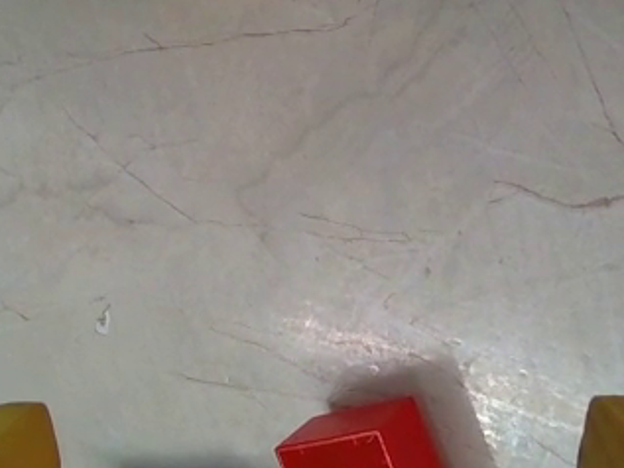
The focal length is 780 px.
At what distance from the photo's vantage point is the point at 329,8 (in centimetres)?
18.8

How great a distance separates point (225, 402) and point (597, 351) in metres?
0.109

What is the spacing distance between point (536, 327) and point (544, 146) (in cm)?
4.2

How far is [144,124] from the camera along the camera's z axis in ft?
0.745

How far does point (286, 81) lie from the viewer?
0.199 metres

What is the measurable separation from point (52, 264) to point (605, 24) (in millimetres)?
188

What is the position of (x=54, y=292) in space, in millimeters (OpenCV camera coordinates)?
(-87, 19, 263)

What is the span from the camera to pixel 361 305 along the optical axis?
0.203 m

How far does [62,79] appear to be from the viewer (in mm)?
240

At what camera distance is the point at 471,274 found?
0.185 m

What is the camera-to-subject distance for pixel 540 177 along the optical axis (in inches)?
6.76

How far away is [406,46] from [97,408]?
0.162 metres

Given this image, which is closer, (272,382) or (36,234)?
(272,382)

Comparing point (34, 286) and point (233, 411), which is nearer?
point (233, 411)

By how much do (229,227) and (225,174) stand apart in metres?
0.015

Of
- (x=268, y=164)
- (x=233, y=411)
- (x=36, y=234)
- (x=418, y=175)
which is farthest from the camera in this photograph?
(x=36, y=234)

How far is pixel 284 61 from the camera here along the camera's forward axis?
0.198m

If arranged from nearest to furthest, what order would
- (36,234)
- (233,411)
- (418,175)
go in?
(418,175) → (233,411) → (36,234)

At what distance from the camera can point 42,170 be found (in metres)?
0.253

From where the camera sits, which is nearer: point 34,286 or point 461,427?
point 461,427

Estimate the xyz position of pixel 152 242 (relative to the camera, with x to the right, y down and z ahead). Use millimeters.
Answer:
(-48, 2, 235)

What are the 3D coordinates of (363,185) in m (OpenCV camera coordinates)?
(0.013, -0.012, 0.195)

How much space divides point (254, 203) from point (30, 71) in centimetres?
9.4
